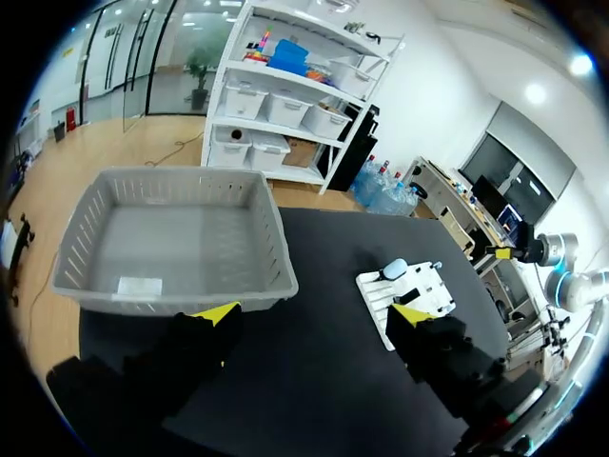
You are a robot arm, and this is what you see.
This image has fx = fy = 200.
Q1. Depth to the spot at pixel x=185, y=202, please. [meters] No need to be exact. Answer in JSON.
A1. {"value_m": 0.32}

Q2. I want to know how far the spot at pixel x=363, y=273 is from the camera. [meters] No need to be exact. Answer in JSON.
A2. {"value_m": 0.38}

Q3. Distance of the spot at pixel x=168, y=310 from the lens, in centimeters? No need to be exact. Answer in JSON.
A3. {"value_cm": 18}

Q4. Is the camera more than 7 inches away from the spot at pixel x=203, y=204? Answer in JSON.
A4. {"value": true}

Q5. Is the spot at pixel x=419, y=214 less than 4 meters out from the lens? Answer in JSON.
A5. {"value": true}

